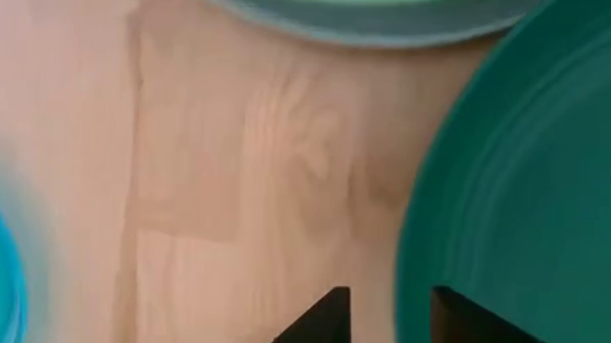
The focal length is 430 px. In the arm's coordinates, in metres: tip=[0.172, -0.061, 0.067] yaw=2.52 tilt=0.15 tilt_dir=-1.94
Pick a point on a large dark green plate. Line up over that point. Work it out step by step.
Large dark green plate: at (587, 215)
Spot straight below the gripper: (379, 245)
Gap right in the picture ≈ 0.080 m
Gap up in the picture ≈ 0.015 m
Picture right, in the arm's axes = (cos(yaw), sin(yaw)) = (cos(2.52), sin(2.52)) = (-0.813, 0.582)
Picture up, in the arm's axes = (-sin(yaw), cos(yaw)) = (-0.582, -0.813)
Move = gap right × picture right + gap up × picture up = 0.080 × (-0.813, 0.582) + 0.015 × (-0.582, -0.813) = (-0.074, 0.034) m
Target = tip + move = (0.172, -0.061) + (-0.074, 0.034) = (0.098, -0.027) m
Length of the move = √((-0.074)² + 0.034²) = 0.081 m
Lined up to begin with (within 0.02 m)? 0.081 ≥ 0.02, so no
